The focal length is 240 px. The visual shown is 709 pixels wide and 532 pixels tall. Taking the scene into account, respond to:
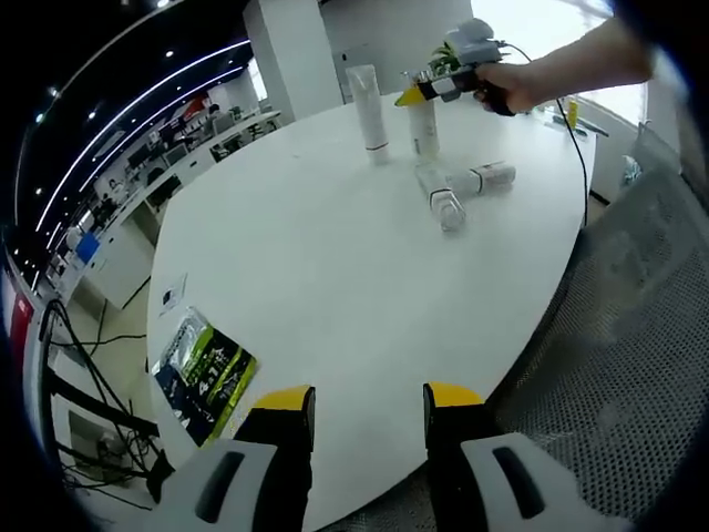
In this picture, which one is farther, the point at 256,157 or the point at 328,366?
the point at 256,157

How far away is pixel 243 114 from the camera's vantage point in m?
3.471

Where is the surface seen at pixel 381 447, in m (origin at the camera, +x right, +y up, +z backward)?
(0.011, -0.114, -0.130)

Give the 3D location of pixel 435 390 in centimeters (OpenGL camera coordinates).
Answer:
(3.3, -5.2, -9.8)

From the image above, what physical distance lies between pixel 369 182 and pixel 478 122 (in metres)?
0.468

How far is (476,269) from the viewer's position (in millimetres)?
204

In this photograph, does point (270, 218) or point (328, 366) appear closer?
point (328, 366)

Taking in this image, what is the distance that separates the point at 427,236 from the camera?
24.4 cm

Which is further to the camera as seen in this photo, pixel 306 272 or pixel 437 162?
pixel 437 162

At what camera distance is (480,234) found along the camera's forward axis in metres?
0.232

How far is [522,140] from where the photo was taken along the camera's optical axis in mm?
401

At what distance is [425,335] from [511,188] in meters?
0.262

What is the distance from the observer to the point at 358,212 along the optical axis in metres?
0.294

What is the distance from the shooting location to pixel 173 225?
1.537 feet

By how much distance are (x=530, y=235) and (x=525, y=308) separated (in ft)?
0.337

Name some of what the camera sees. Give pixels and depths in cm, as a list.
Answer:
- standing tube (367, 112): 29.6 cm

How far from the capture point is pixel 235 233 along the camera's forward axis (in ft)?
1.095

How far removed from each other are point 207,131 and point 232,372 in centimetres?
426.4
